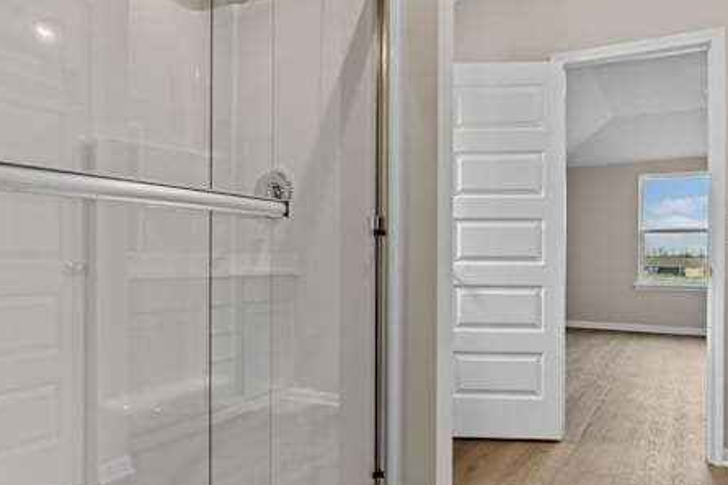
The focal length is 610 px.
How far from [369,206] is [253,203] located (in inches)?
17.6

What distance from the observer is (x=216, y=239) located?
1466mm

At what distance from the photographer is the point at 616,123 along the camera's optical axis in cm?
721

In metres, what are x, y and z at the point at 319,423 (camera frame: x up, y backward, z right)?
(-0.50, -1.67, -0.12)

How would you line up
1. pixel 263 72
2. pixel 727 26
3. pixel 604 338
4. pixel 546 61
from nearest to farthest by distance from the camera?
pixel 263 72 → pixel 727 26 → pixel 546 61 → pixel 604 338

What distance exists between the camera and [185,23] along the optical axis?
5.01ft

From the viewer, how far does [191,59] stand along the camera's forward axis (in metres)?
1.52

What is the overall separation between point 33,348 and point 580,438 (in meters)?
2.71

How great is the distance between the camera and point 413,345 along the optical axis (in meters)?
1.80

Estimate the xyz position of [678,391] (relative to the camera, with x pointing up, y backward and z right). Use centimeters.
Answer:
(-105, -424, 221)

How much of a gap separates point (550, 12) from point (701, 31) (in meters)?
0.78

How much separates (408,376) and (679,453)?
73.6 inches

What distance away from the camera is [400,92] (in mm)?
1836

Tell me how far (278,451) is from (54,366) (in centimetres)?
57

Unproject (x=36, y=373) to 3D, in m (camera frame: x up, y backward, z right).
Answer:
(-0.27, -1.28, -0.69)

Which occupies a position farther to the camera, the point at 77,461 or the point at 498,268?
the point at 498,268

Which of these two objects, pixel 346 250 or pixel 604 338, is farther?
pixel 604 338

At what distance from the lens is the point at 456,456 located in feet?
9.32

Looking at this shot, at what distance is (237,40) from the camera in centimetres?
155

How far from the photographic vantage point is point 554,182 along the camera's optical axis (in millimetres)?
3123

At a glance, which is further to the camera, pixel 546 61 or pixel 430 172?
pixel 546 61

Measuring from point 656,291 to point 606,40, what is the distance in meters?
5.31

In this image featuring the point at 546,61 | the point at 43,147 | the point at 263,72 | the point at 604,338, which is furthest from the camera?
the point at 604,338
